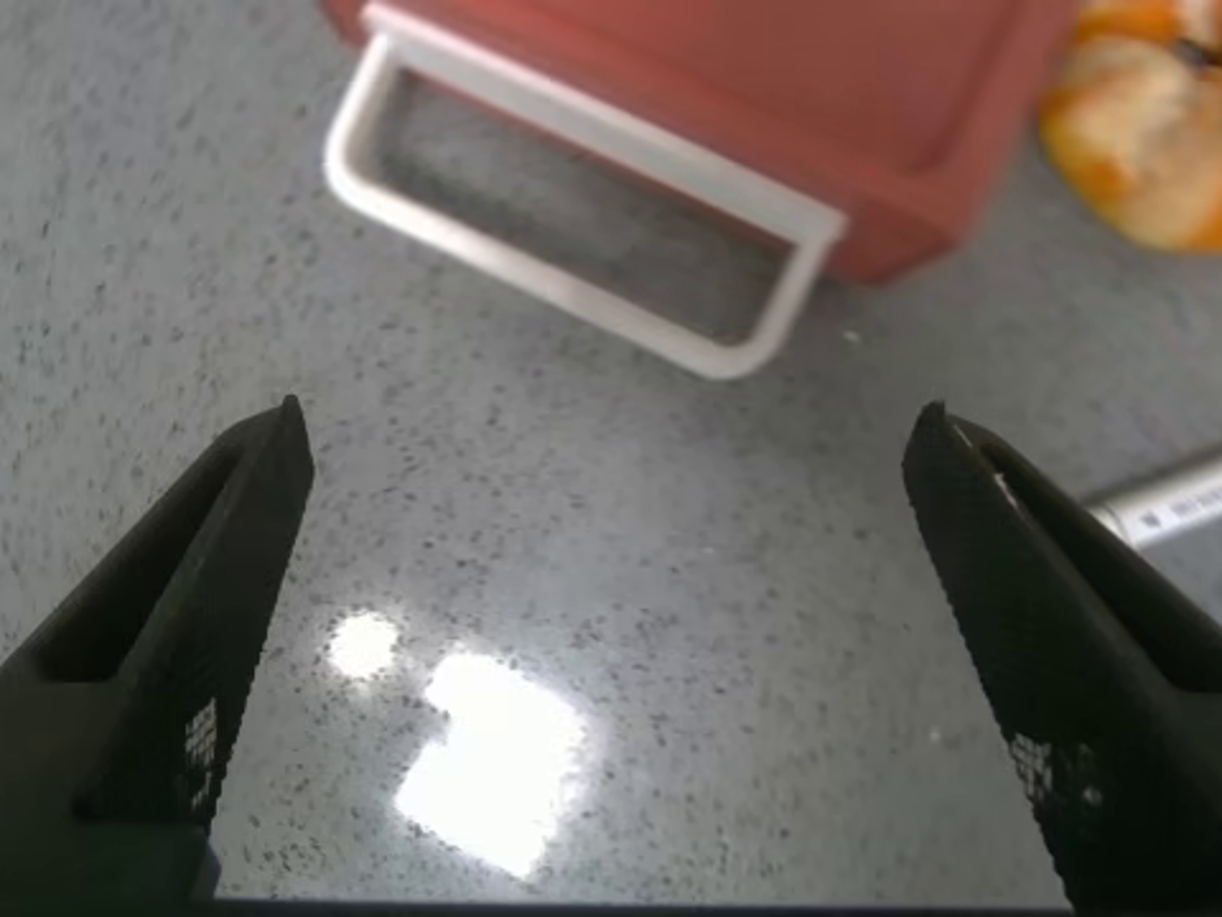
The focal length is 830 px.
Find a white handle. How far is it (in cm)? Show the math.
Position in the image: (411, 47)
Opposite edges: (348, 96), (800, 307)
Size in the image = sqrt((800 - 348)^2 + (307 - 96)^2) = 499 px
Real size: about 14.9 cm
Distance from the camera = focal length * real size / size in the image = 830 * 14.9 / 499 = 24.8 cm
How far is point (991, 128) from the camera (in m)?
0.20
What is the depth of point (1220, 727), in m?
0.07
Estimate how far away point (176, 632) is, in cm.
8.3
